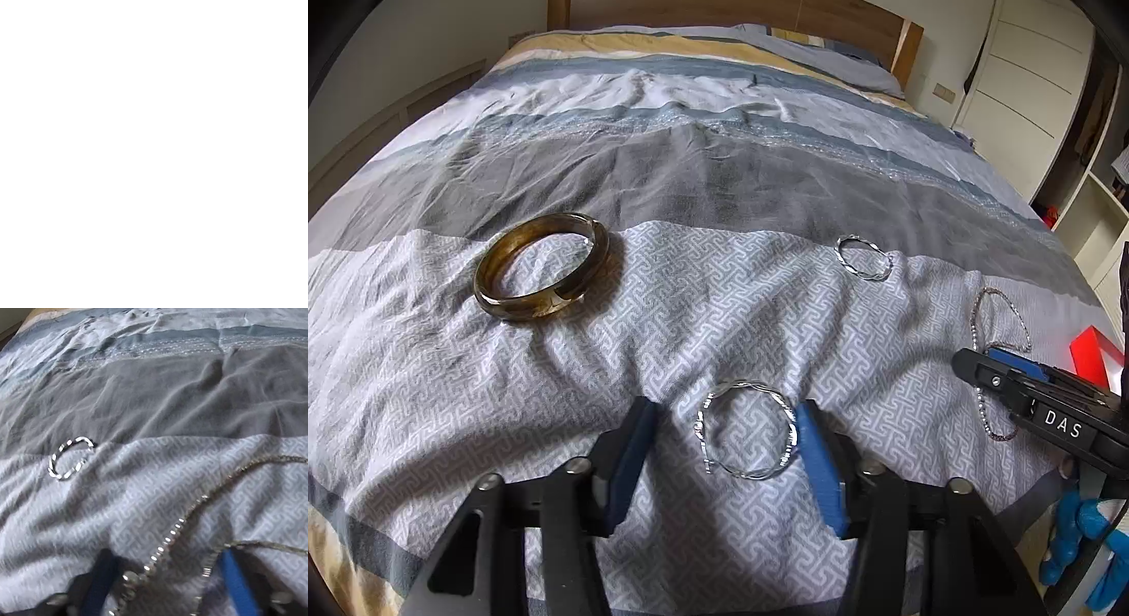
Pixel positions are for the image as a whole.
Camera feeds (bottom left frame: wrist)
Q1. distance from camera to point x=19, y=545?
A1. 5.0 in

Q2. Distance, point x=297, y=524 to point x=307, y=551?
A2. 0.6 in

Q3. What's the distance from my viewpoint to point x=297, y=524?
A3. 3.8 in

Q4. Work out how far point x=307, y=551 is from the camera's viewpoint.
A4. 3.4 in

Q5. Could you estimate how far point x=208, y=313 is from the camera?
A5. 15.2 in

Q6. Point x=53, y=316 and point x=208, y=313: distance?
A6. 35.9 in

